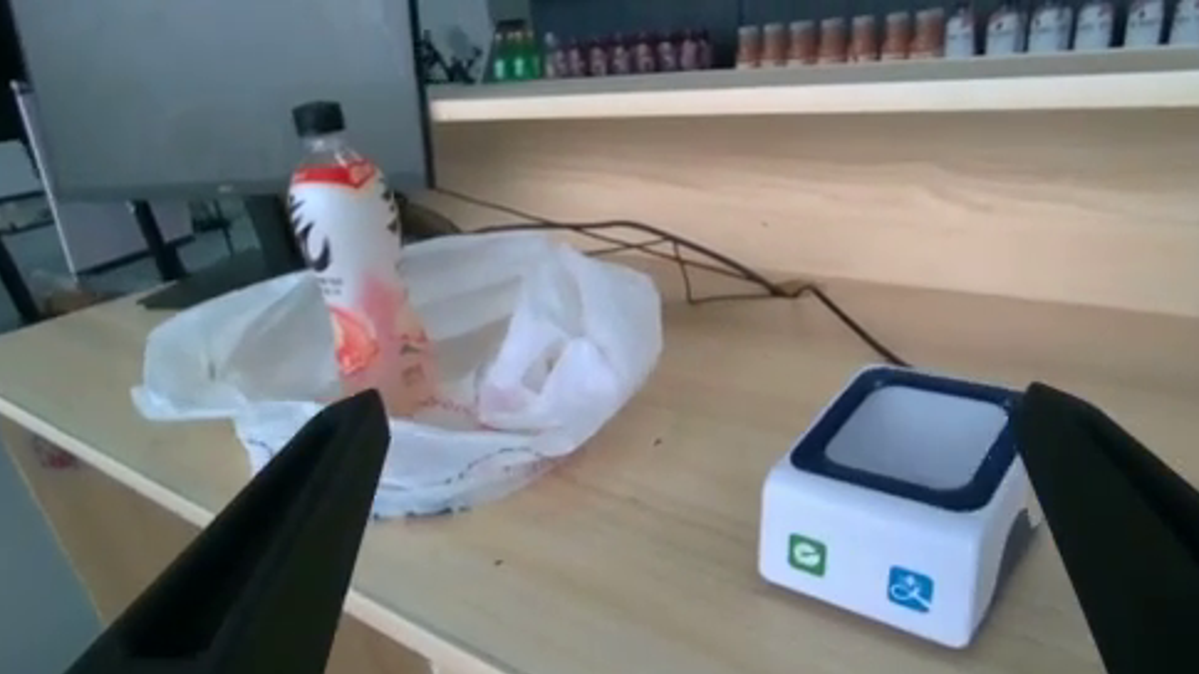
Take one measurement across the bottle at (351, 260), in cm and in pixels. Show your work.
Actual size ≈ 5.8 cm
Edges: (313, 272), (399, 247)
Size in pixels = √((399 − 313)² + (272 − 247)²) = 90 px
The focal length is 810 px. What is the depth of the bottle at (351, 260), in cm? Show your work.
Depth = focal length × actual size / size in pixels = 810 × 5.8 / 90 = 52.2 cm
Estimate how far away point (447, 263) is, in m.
0.649
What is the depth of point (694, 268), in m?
0.779
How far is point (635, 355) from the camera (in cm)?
49.5
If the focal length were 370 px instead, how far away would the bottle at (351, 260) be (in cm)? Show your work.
Depth = focal length × actual size / size in pixels = 370 × 5.8 / 90 = 23.8 cm
